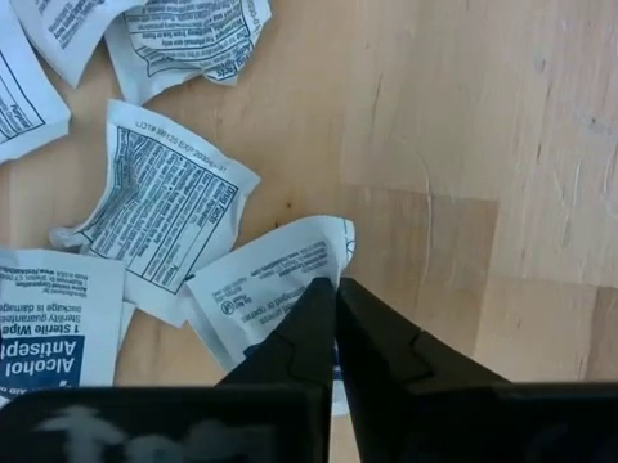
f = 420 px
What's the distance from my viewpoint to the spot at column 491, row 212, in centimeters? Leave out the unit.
11.2

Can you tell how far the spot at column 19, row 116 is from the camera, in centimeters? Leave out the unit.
10.8

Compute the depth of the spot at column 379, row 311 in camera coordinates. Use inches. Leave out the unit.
3.4

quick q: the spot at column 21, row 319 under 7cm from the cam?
Nope

